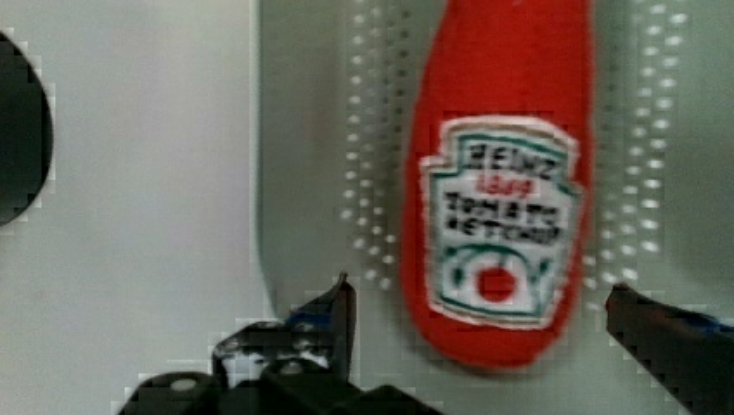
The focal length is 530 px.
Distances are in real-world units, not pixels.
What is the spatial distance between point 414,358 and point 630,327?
9.2 cm

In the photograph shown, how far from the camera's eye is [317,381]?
0.322ft

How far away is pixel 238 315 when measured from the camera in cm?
22.1

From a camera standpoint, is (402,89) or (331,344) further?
(402,89)

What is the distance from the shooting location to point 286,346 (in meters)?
0.113

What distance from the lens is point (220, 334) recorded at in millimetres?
219

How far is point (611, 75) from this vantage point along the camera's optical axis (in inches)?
8.13

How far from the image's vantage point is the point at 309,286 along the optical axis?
222 mm

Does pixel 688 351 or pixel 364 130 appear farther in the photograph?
pixel 364 130

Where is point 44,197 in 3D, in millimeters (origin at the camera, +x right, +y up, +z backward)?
(-135, 2, -219)

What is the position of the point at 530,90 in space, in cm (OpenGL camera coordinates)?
(5.1, 3.7, -17.6)

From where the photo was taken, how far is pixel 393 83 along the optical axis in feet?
0.694

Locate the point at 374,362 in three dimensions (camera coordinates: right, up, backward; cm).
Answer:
(0.0, -6.6, -22.0)

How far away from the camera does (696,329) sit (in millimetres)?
128

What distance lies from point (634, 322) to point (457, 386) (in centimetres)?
8.8

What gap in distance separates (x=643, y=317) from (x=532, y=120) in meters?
0.069

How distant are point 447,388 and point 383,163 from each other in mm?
95

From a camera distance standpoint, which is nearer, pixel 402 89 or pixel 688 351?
pixel 688 351

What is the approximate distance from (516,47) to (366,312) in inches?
4.61

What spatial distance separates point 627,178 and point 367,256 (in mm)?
107

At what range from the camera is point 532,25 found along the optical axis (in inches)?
6.89
